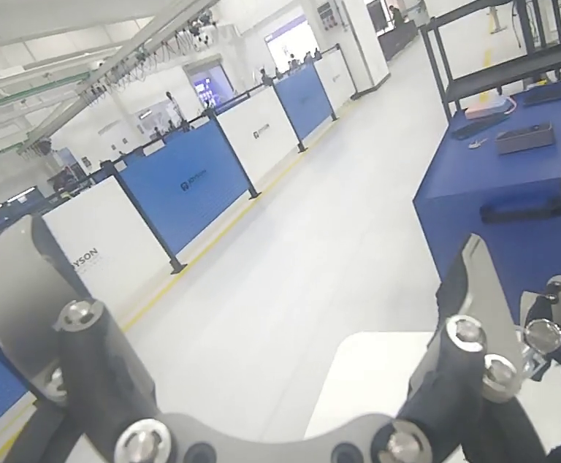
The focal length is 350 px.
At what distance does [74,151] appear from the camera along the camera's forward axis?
5230 mm

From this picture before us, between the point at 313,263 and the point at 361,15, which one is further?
the point at 361,15

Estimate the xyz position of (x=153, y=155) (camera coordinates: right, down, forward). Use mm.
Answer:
(-1189, -705, 3227)

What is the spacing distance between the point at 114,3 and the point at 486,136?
6494mm

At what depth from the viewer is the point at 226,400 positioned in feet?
5.402

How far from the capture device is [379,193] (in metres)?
2.786

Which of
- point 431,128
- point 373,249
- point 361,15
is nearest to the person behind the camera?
point 373,249

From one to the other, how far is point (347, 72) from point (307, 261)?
16.222ft

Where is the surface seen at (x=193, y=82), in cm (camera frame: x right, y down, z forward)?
(-146.0, -252.0, 578.1)

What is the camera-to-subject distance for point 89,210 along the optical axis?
277.1cm

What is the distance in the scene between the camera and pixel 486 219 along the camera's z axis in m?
0.694

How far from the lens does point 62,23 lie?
197.96 inches

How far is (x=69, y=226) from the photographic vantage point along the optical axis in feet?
8.750

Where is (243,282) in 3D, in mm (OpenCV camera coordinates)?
(-268, 369, 2577)

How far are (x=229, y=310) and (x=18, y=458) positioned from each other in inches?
91.38

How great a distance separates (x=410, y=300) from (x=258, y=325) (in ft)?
2.829

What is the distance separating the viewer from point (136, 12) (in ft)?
18.406

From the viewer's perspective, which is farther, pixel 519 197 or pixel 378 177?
pixel 378 177

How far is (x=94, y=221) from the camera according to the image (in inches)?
110.14

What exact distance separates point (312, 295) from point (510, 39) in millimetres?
5514

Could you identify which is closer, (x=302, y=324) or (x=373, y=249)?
(x=302, y=324)

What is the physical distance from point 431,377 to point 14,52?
23.409ft

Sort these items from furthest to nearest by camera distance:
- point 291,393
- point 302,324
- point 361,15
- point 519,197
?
1. point 361,15
2. point 302,324
3. point 291,393
4. point 519,197
